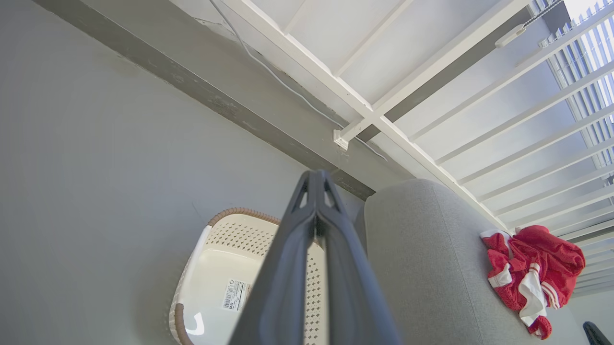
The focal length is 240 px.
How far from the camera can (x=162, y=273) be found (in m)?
0.41

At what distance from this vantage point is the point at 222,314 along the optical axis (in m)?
0.44

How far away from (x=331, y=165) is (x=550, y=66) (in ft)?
2.62

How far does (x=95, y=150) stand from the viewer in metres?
0.44

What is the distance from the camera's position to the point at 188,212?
0.49 meters

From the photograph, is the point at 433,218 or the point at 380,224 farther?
the point at 380,224

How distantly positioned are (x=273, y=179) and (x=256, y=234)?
238 millimetres

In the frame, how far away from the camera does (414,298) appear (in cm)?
47.5

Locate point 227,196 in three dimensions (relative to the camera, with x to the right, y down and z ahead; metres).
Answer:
(-0.194, 0.074, 0.571)

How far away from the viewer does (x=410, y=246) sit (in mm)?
537

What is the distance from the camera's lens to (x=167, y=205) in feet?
1.56

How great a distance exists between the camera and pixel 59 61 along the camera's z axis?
1.528ft

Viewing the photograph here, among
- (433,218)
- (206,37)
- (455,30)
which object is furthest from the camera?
(455,30)

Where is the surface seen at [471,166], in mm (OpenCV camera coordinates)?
(783, 6, 1102)

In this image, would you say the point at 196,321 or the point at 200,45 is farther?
the point at 200,45

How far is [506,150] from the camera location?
1011 mm

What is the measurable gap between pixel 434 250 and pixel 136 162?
654 millimetres

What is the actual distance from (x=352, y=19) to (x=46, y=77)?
0.81m

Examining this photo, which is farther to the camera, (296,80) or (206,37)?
(296,80)

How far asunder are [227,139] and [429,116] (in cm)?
83.7

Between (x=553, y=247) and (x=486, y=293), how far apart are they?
0.16m

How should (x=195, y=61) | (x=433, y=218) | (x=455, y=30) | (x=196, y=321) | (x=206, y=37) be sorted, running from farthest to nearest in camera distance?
(x=455, y=30)
(x=206, y=37)
(x=195, y=61)
(x=433, y=218)
(x=196, y=321)

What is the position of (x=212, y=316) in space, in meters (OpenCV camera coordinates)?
(-0.174, 0.276, 0.424)
